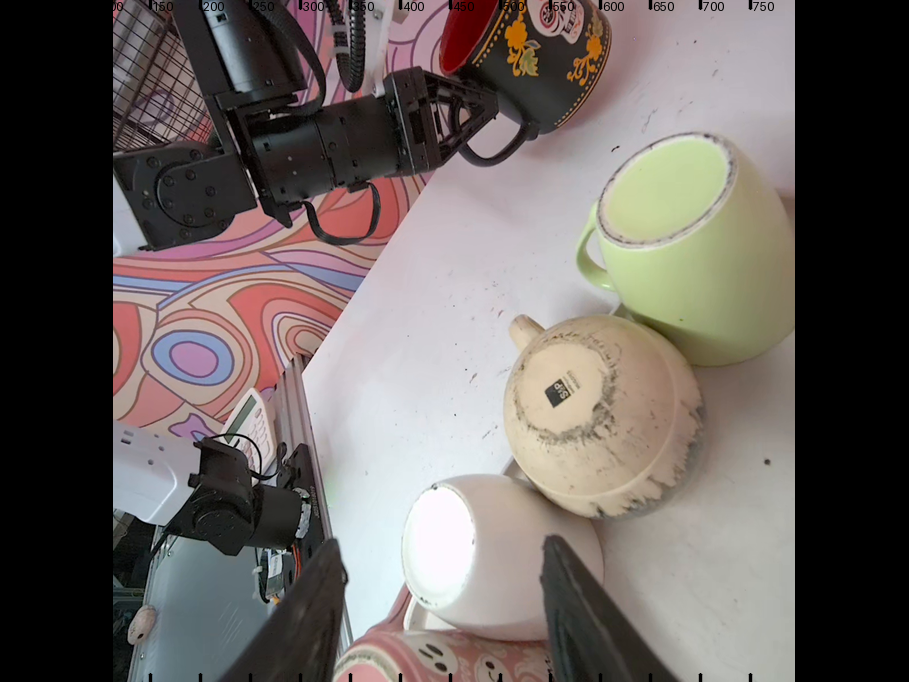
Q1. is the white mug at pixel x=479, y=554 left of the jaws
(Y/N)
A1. N

